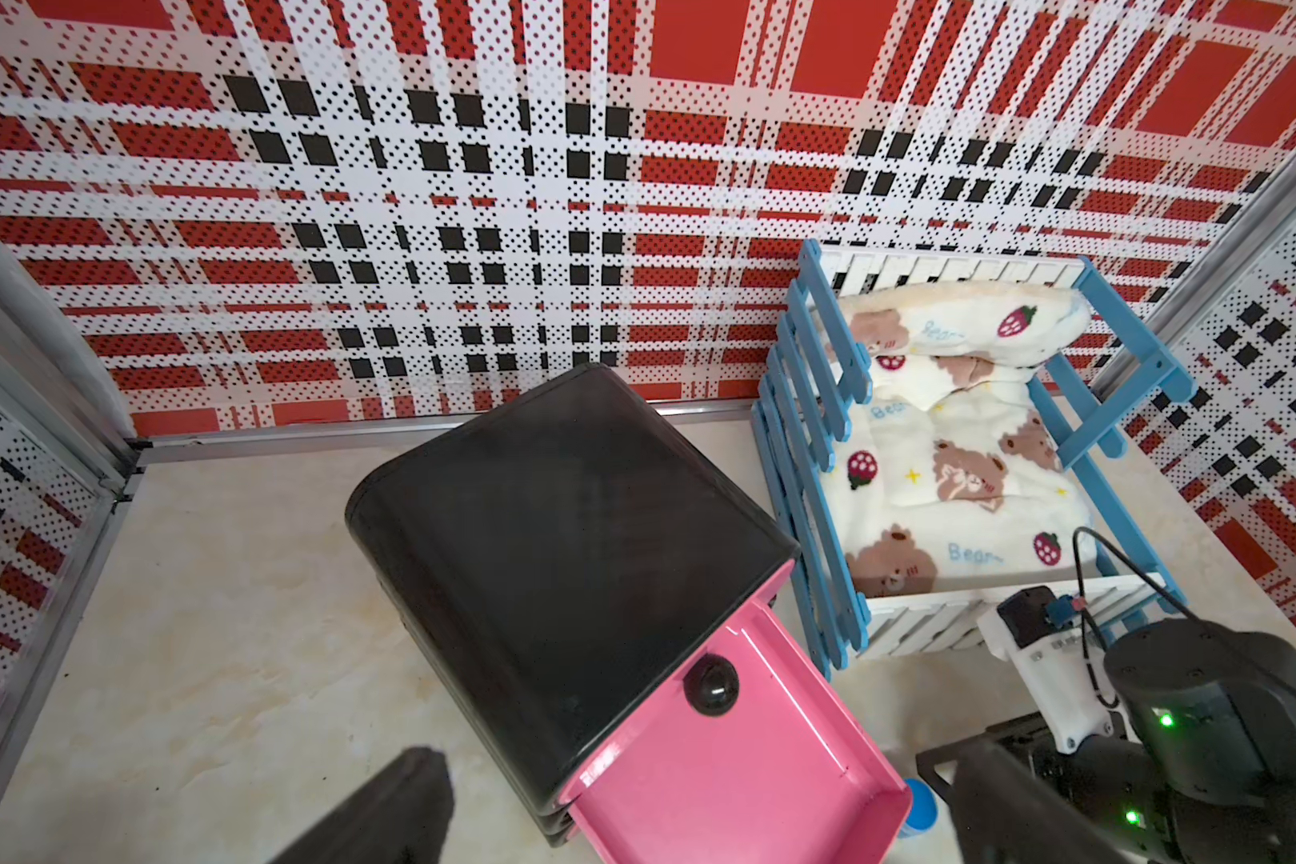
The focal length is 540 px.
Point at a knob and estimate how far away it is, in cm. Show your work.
Pixel: (710, 682)
Endpoints: (692, 706), (733, 666)
Size in the image = sqrt((733 - 692)**2 + (706 - 666)**2) = 57 px
Real size ~ 2.9 cm
Distance from the camera = focal length * real size / size in the image = 540 * 2.9 / 57 = 27.5 cm
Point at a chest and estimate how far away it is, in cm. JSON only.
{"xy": [567, 532], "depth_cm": 29.7}
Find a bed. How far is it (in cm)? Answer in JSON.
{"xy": [811, 391], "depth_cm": 47.5}
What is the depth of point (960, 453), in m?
0.51
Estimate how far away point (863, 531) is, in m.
0.47
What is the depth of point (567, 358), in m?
0.61
